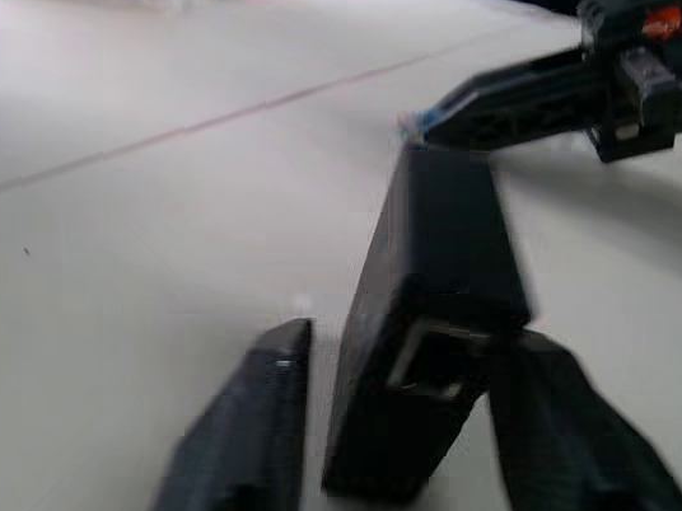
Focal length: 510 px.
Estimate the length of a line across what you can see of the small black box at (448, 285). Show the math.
Actual size ~ 7.2 cm
Edge pixels: (382, 500), (487, 161)
Size in pixels = sqrt((487 - 382)**2 + (500 - 161)**2) = 355 px
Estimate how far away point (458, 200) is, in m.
0.092
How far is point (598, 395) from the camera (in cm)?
7.5
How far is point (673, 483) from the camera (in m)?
0.065
